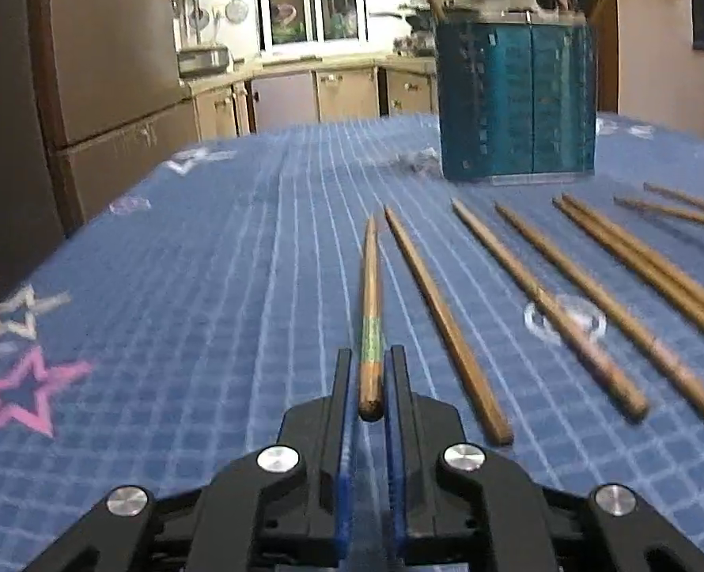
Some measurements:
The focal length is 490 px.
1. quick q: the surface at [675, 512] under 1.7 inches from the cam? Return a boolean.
False
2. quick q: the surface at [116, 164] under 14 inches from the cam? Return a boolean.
False
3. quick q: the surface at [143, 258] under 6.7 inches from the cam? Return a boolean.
False
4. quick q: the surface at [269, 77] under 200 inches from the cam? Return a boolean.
True
